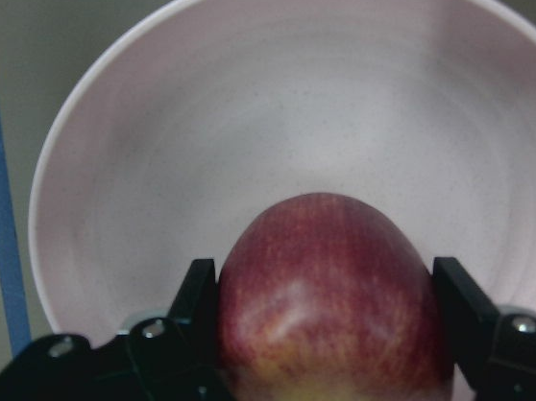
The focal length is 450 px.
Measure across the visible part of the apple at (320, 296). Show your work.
Real size ~ 5.8 cm
Edge pixels: (220, 296), (434, 296)
Apparent size = 434 - 220 = 214 px
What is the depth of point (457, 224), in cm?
16.8
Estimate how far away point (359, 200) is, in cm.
14.8
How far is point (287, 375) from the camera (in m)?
0.10
